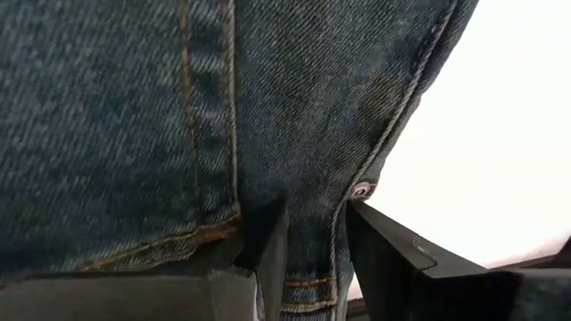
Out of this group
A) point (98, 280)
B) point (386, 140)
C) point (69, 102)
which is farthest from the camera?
point (386, 140)

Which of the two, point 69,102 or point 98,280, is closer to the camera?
point 98,280

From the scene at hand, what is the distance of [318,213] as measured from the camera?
10.8cm

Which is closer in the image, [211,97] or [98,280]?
[98,280]

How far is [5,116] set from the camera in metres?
0.07

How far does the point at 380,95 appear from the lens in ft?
0.32

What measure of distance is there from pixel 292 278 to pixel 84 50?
102 millimetres

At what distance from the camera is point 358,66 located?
0.09 meters

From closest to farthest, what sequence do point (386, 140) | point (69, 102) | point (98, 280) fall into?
1. point (98, 280)
2. point (69, 102)
3. point (386, 140)

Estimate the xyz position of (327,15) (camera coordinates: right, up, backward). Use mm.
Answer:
(11, 41, -81)

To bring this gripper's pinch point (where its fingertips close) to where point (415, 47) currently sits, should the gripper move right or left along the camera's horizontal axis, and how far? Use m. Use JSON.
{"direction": "right", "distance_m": 0.032}

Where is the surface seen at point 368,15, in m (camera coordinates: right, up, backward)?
(0.023, 0.043, -0.084)

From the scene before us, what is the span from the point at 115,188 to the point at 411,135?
122mm

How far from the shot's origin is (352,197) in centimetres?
11.1

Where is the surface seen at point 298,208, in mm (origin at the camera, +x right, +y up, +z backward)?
(4, -16, -105)

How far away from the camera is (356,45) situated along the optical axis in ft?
0.28

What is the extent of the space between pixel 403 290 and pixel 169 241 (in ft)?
0.24

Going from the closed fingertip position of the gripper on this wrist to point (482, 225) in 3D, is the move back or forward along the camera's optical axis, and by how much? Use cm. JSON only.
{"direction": "forward", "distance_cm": 8.6}

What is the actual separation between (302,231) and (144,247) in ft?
0.18

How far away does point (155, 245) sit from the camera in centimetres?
9.7

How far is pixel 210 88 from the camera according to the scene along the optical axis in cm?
7.9

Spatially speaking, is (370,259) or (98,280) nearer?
(98,280)

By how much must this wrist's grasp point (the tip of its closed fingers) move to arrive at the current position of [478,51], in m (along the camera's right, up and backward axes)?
(0.072, 0.067, -0.013)

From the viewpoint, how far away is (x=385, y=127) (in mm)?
101

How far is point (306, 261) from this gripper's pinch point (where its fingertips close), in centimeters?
2.2

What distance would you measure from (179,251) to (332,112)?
7.0 cm

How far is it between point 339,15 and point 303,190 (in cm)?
5.6
